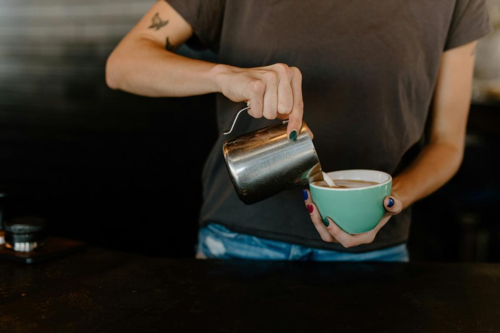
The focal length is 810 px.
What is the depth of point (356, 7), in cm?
122.5
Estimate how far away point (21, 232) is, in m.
1.150
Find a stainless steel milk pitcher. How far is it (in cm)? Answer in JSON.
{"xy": [269, 161], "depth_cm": 105.7}
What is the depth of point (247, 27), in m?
1.245
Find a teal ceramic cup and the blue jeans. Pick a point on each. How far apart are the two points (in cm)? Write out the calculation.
Teal ceramic cup: at (354, 200), depth: about 104.4 cm
Blue jeans: at (280, 250), depth: about 124.1 cm
Difference in the image plane: about 12.2 cm
Depth difference = 124.1 - 104.4 = 19.7 cm
Straight-line distance = sqrt(difference in the image plane^2 + depth difference^2) = sqrt(12.2^2 + 19.7^2) = 23.2 cm
